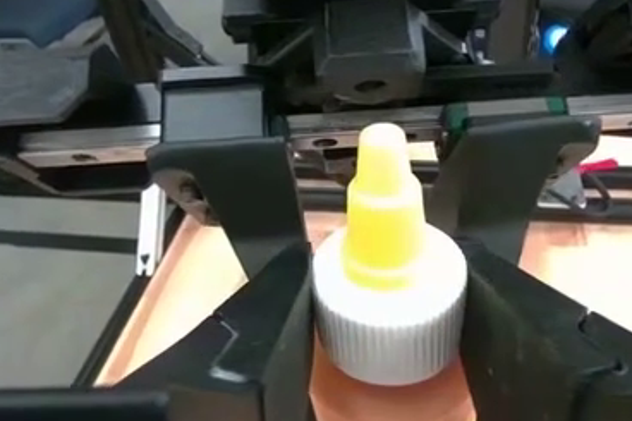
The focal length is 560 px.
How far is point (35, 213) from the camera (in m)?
2.016
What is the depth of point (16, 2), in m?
2.205
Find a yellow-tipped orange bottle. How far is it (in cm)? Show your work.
Pixel: (387, 387)
Opposite edges: (316, 306), (462, 306)
Size in pixels = 462 - 316 = 146 px
Real size ≈ 2.3 cm
Depth = focal length · real size / size in pixels = 560 · 2.3 / 146 = 8.8 cm
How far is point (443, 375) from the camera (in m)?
0.095
